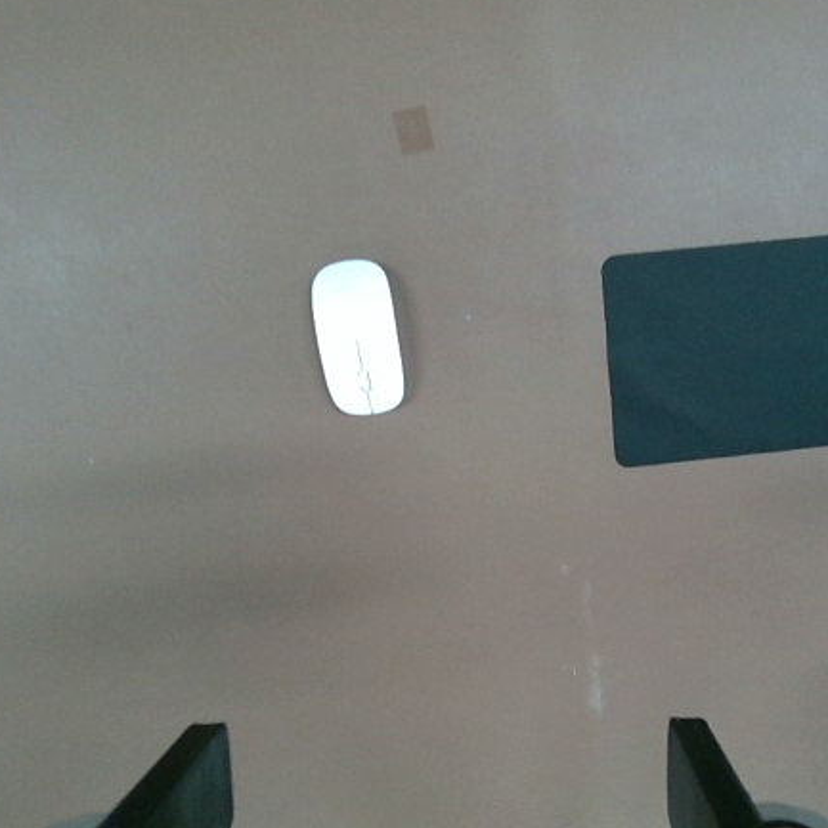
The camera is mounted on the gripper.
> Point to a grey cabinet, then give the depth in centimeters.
not in the image
> What is the depth value of the white mouse (centimeters)?
54.4 cm
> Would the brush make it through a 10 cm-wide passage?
no brush in this image
